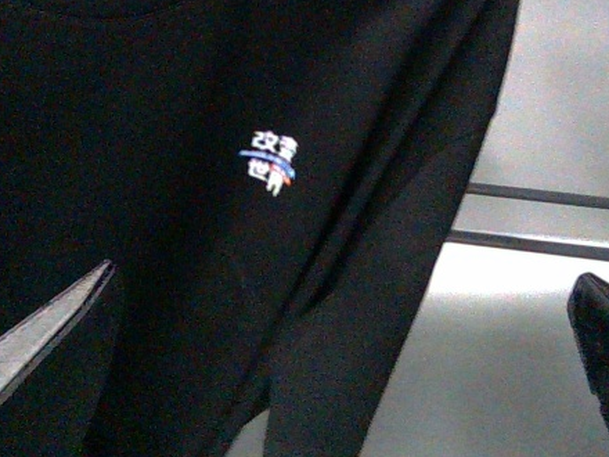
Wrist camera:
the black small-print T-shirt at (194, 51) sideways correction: left: 5.5 centimetres
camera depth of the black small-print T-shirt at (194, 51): 26.2 centimetres
